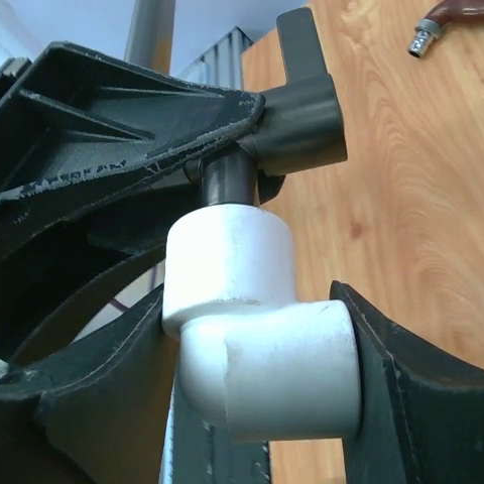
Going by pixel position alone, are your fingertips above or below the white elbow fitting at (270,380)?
Above
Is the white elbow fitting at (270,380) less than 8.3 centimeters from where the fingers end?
Yes
